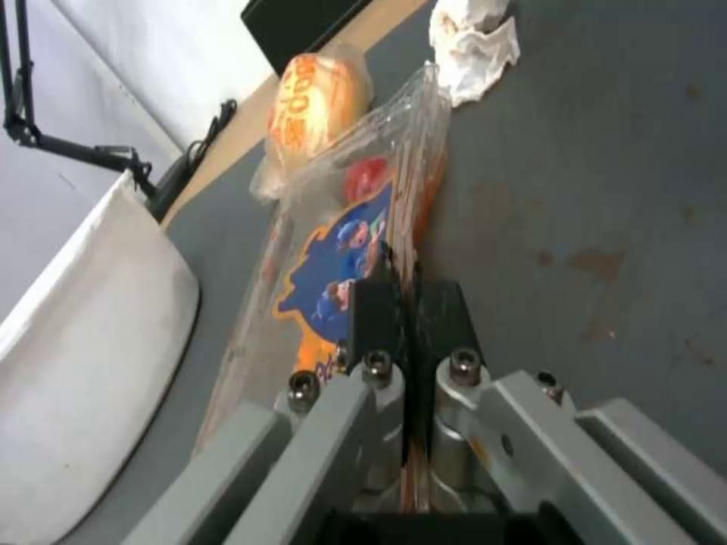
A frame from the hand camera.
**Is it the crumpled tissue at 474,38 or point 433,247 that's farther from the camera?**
The crumpled tissue at 474,38.

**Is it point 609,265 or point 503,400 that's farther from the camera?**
Point 609,265.

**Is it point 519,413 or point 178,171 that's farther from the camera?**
Point 178,171.

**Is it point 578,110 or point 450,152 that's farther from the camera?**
Point 450,152.

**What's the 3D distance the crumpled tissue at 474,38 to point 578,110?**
Roughly 6.8 cm.

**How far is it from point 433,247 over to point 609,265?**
Roughly 6.7 cm.

